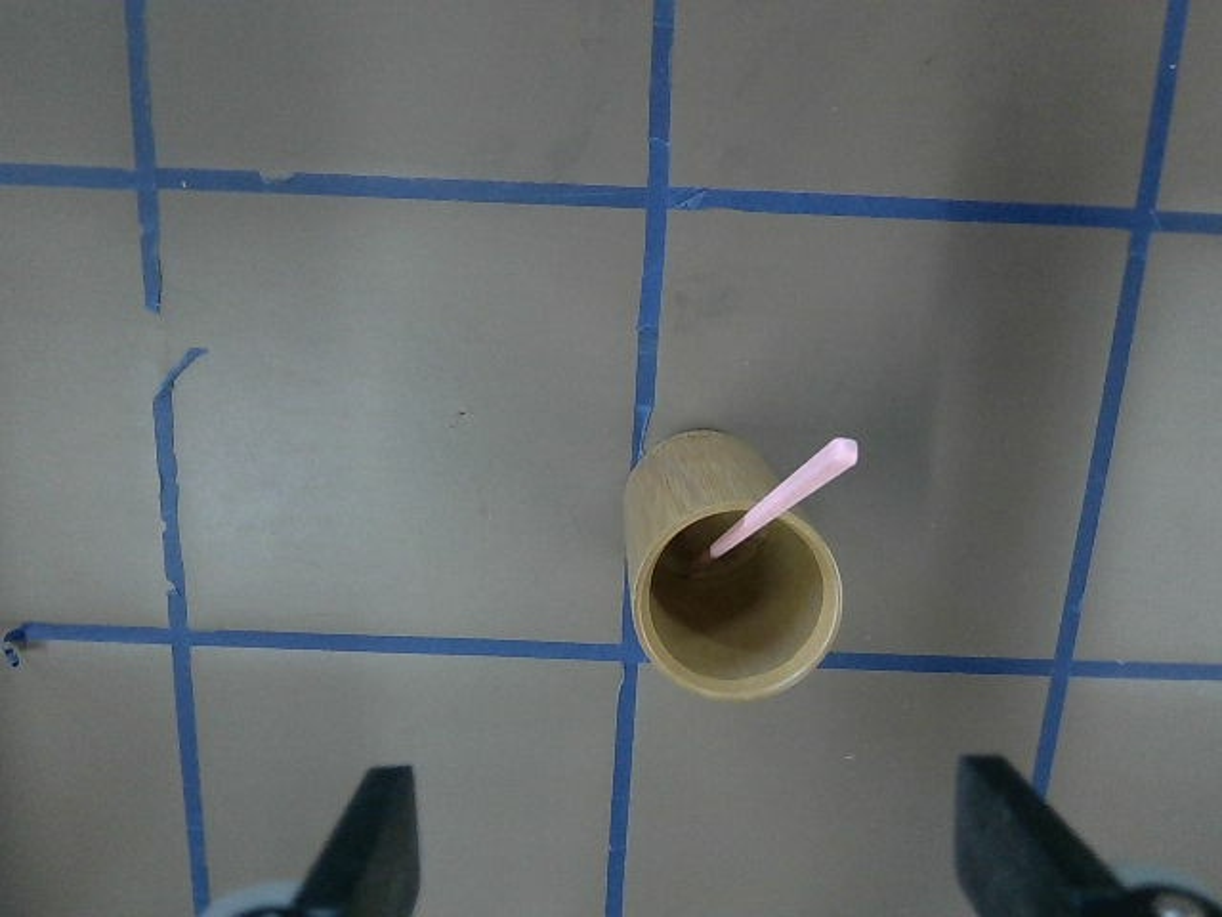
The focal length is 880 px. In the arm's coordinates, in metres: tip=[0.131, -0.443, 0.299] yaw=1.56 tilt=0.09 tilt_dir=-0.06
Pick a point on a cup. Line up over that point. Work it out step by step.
Cup: at (736, 625)
Going straight down, the gripper lands at: (648, 513)
Offset right in the picture ≈ 0.040 m
Offset up in the picture ≈ -0.061 m
Picture right, in the arm's axes = (cos(yaw), sin(yaw)) = (cos(1.56), sin(1.56)) = (0.011, 1.000)
Picture up, in the arm's axes = (-sin(yaw), cos(yaw)) = (-1.000, 0.011)
Move = offset right × picture right + offset up × picture up = 0.040 × (0.011, 1.000) + (-0.061) × (-1.000, 0.011) = (0.061, 0.039) m
Goal = tip + move = (0.131, -0.443) + (0.061, 0.039) = (0.192, -0.404) m
Length of the move = √(0.061² + 0.039²) = 0.072 m
Lined up before the move (within 0.02 m)? 0.072 ≥ 0.02, so no
